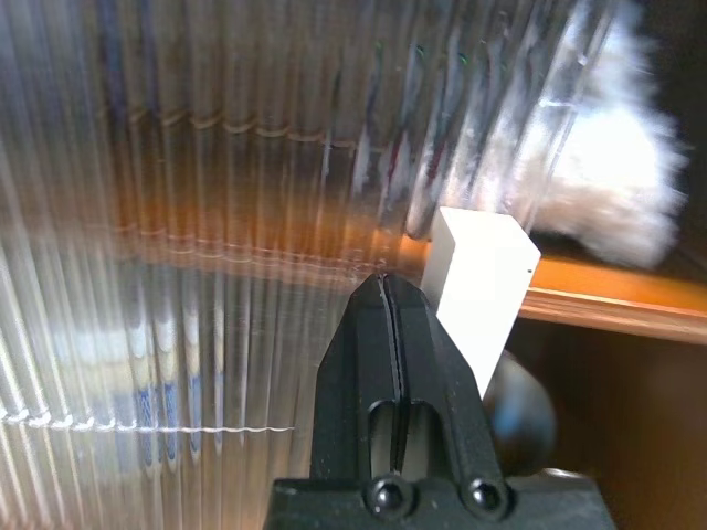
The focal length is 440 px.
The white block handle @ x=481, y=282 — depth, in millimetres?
97 millimetres
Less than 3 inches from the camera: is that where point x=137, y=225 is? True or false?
false
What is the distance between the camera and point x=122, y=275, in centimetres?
12.8 centimetres
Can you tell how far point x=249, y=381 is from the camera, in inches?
5.9 inches
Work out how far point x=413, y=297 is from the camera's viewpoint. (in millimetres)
90 millimetres
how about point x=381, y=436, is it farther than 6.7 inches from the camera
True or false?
false
